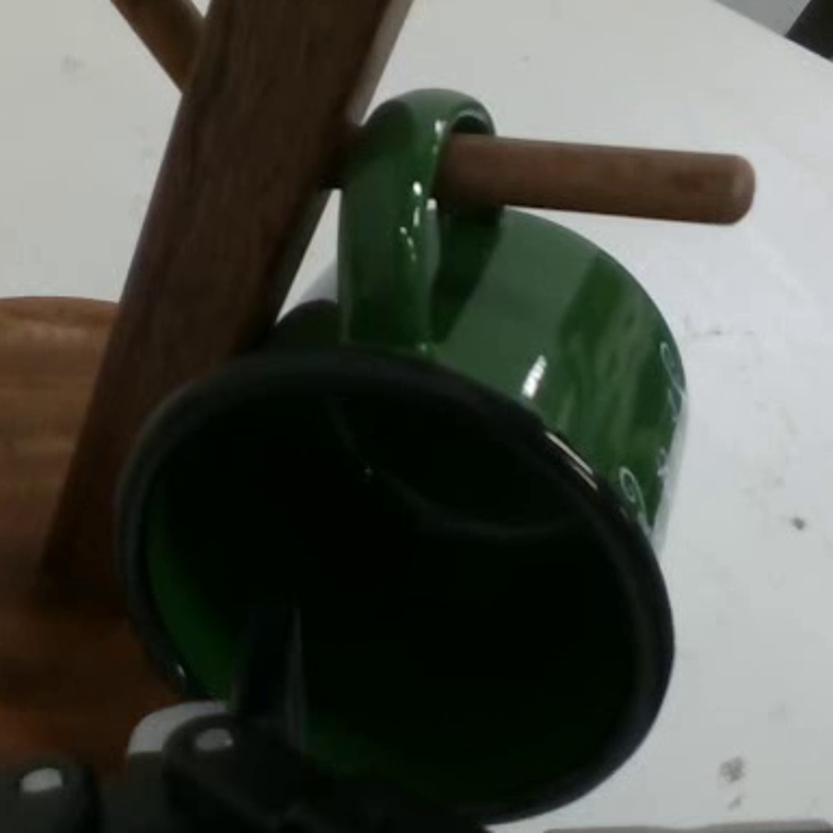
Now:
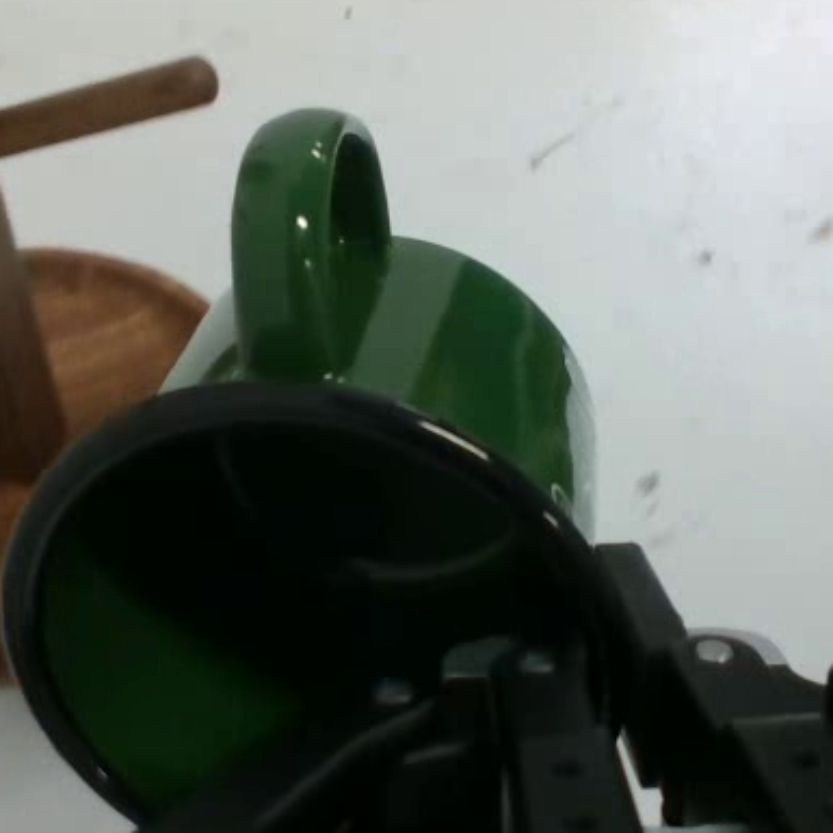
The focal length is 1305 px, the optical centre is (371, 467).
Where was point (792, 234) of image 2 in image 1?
out of view
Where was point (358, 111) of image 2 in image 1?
hidden
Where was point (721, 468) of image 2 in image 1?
[811, 769]
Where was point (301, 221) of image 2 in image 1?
moved
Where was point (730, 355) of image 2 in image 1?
[821, 640]
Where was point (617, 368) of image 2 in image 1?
[706, 621]
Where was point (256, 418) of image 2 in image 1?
moved
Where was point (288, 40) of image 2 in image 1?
hidden
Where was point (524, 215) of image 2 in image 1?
hidden
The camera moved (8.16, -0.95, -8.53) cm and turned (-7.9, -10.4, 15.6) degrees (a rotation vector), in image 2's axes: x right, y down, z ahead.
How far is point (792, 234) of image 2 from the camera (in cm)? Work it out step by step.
In image 1: out of view, so can't triangulate
Depth ≈ 47.8 cm
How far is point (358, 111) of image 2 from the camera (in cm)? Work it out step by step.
In image 1: hidden, so can't triangulate
Depth ≈ 49.8 cm
